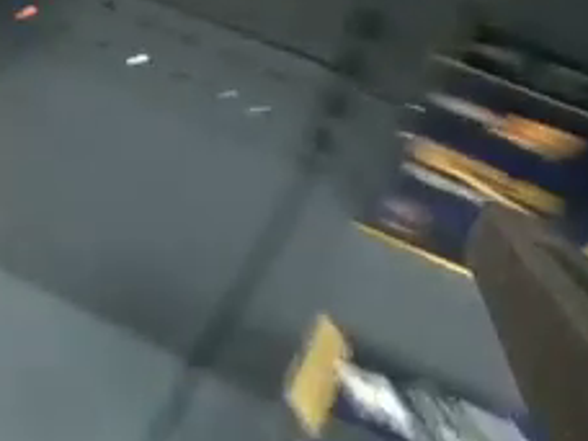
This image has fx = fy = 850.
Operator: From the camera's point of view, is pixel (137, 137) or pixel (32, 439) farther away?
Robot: pixel (137, 137)
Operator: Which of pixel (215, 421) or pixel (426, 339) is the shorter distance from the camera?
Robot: pixel (215, 421)
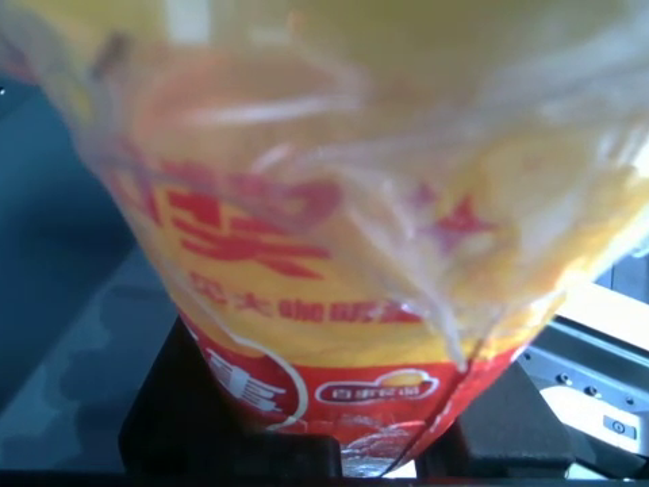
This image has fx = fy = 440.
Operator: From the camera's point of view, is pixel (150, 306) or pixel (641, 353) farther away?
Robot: pixel (641, 353)
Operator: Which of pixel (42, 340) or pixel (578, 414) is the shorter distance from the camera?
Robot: pixel (42, 340)
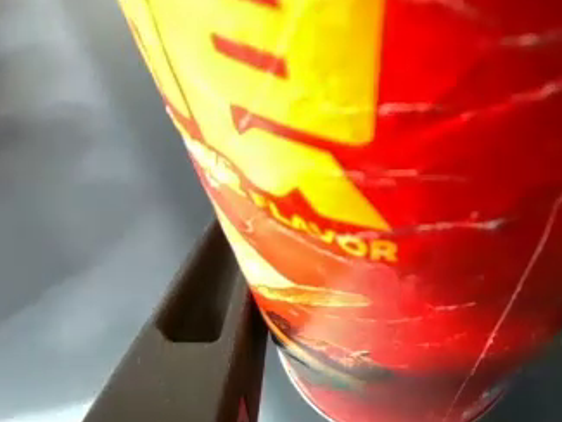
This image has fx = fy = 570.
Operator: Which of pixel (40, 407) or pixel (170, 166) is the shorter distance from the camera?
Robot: pixel (40, 407)
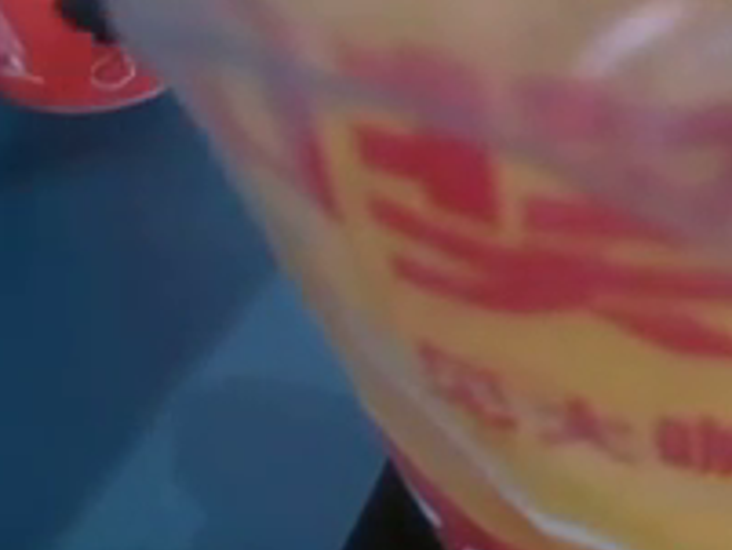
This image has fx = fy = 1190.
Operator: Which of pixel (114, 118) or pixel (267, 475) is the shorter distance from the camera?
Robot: pixel (267, 475)
